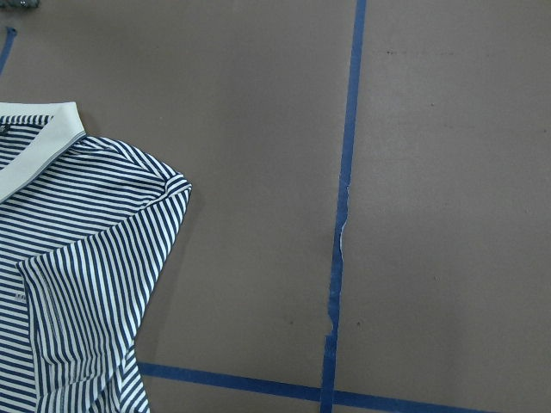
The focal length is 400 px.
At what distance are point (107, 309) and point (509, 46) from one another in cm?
44.9

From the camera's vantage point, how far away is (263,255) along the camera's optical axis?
1.161 ft

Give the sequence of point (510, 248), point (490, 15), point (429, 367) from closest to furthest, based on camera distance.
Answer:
point (429, 367)
point (510, 248)
point (490, 15)

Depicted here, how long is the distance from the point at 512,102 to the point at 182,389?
0.39m

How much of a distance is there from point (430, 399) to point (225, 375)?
0.16 metres

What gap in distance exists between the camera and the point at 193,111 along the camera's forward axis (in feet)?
1.34

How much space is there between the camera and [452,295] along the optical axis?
32.5 centimetres

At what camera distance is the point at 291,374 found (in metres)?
0.32

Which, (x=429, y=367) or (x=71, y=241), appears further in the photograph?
(x=71, y=241)

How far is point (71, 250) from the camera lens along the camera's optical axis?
0.37 m

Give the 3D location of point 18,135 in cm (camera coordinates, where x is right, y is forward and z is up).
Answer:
(-26.7, 41.1, 7.2)

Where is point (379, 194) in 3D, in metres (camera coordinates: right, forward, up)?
(0.092, 0.359, 0.010)

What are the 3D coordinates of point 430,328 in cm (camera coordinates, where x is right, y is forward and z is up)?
(12.4, 31.9, -9.9)

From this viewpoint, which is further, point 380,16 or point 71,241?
point 380,16

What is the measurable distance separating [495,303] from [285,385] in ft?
0.59

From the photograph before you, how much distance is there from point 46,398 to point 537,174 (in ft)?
1.49

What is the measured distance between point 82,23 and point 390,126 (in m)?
0.37

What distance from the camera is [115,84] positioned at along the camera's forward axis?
43.0cm

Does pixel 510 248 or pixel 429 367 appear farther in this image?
pixel 510 248

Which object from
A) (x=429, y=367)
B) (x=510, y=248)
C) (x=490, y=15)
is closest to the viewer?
(x=429, y=367)

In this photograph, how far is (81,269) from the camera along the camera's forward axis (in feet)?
1.19

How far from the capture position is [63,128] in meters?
0.40

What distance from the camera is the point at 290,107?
0.40 m
